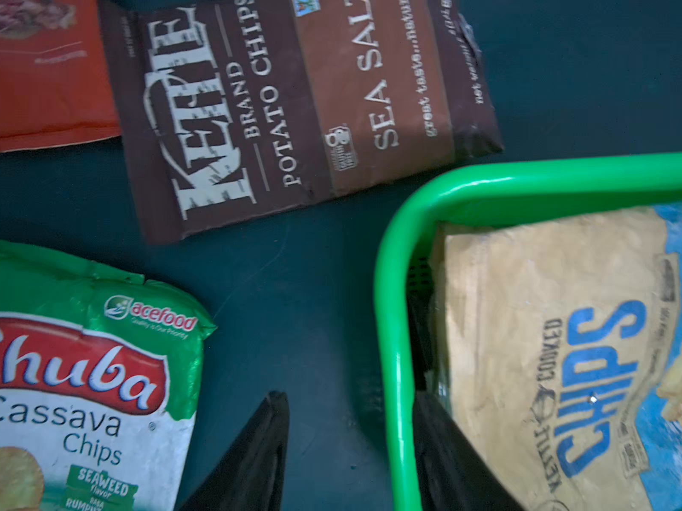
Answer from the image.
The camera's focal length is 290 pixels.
<question>How far left/right must the TCP travel to sit in line with the red-orange bag near [27, 78]?</question>
<answer>For the red-orange bag near [27, 78]: 8.5 in left.</answer>
<question>How far left/right must the TCP travel to sit in line with the green basket near [505, 194]?</question>
<answer>For the green basket near [505, 194]: 3.6 in right.</answer>
<question>how much up/down does the arm need to go, in the gripper frame, to face the green basket near [505, 194] straight on</question>
<answer>Approximately 1.5 in up.</answer>
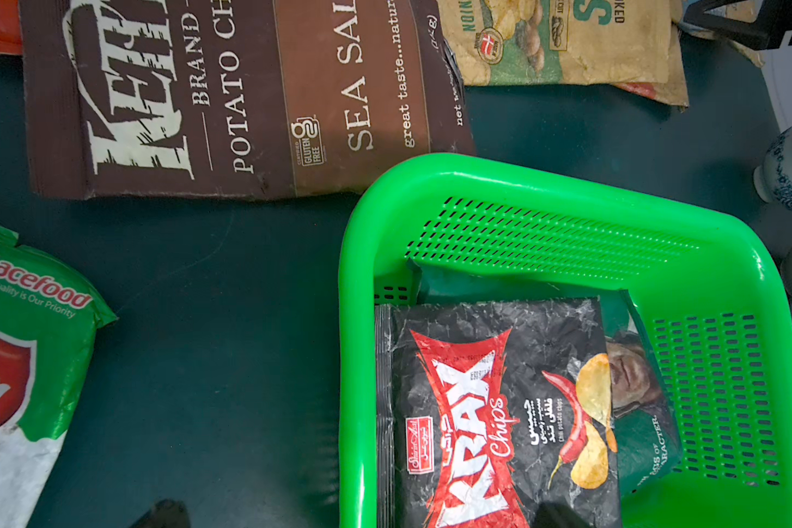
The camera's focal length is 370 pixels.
<question>How far left/right must the TCP travel to sit in line with the green basket near [724, 525]?</question>
<answer>For the green basket near [724, 525]: 11.5 in right.</answer>
<question>how much up/down does the arm need to go, in the gripper frame, to face the green basket near [724, 525] straight on</question>
<answer>Approximately 7.2 in down.</answer>
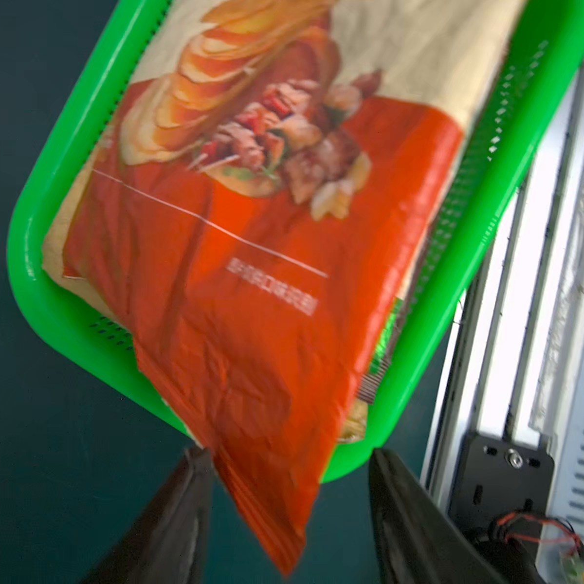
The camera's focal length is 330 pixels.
<question>How far left/right must the TCP travel to sit in line with the basket near [557, 25]?</question>
<answer>For the basket near [557, 25]: 6.4 in right.</answer>
<question>how much up/down does the arm need to go, in the gripper frame, to face the basket near [557, 25] straight on</question>
<answer>Approximately 5.1 in up.</answer>
